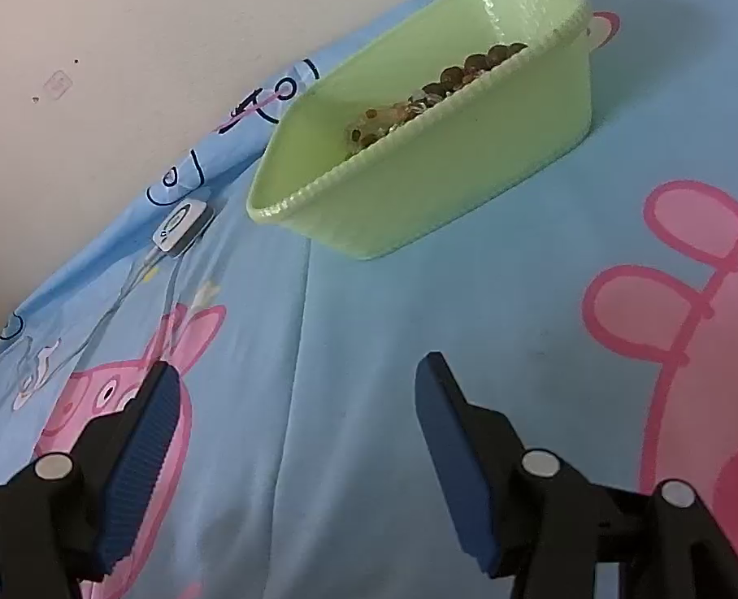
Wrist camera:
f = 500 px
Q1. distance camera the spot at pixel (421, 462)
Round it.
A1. 14 centimetres

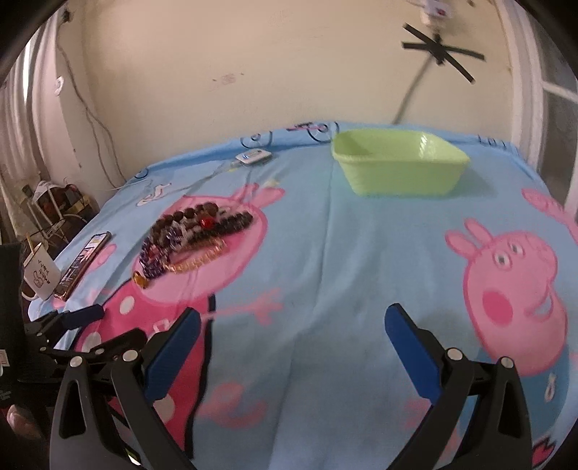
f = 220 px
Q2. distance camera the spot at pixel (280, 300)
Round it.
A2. 14 centimetres

